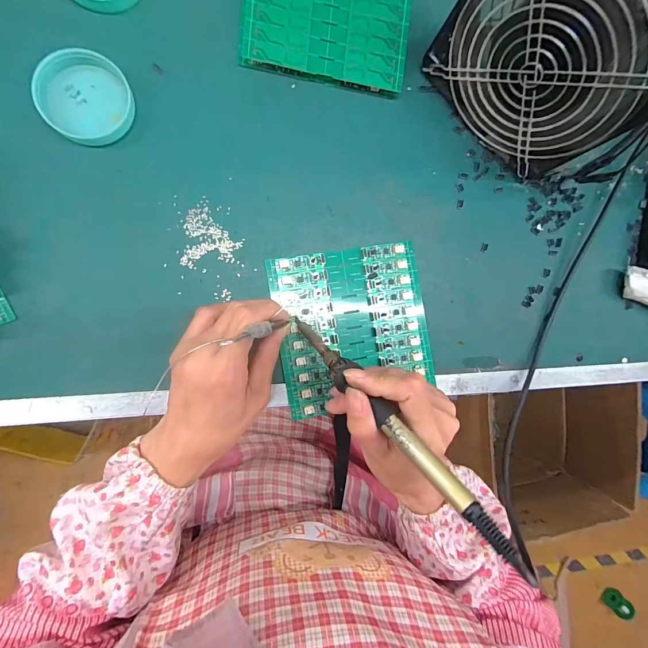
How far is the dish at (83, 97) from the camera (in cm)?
25.4
